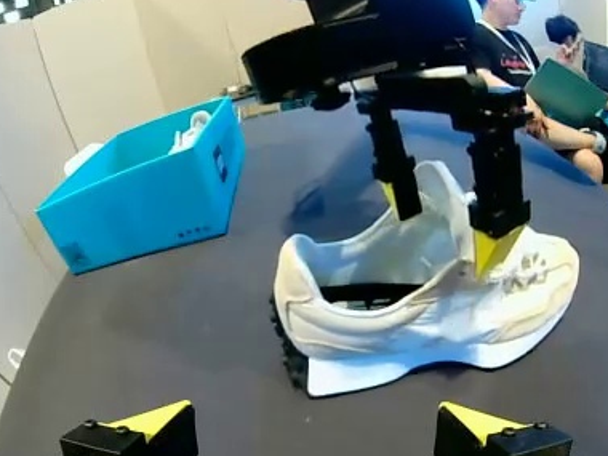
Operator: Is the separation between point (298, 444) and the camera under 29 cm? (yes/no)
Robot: Yes
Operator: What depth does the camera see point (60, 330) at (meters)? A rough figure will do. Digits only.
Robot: 0.38
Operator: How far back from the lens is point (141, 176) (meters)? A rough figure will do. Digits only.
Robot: 0.42
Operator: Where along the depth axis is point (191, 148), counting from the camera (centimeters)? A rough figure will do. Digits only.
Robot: 41
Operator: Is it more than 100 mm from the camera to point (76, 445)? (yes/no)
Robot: No
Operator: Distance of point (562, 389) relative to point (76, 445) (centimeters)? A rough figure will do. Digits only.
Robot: 32
